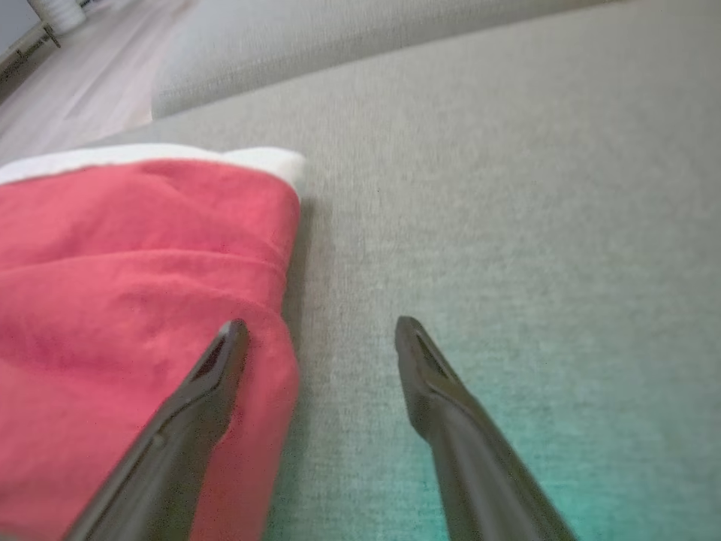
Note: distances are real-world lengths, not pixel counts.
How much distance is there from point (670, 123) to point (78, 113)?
6.177ft

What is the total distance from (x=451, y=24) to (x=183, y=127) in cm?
28.9

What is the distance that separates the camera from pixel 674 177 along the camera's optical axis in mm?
149

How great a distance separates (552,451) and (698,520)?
0.034m

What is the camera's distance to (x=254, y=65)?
1.386 feet

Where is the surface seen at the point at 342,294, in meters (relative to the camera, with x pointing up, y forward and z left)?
(-0.009, 0.138, 0.007)

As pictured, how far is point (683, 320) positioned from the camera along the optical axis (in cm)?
11.6

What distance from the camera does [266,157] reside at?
153 millimetres

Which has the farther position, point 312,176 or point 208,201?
point 312,176

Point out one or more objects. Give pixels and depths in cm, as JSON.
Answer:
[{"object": "red cloth", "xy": [73, 315], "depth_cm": 9.2}]

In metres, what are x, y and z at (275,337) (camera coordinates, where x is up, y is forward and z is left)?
(-0.020, 0.105, 0.025)

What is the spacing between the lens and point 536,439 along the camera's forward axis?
0.102m

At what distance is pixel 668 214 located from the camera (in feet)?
0.455

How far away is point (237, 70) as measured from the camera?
1.397 feet

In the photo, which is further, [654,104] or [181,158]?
[654,104]

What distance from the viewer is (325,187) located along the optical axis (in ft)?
0.581

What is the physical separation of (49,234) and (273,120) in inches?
5.95
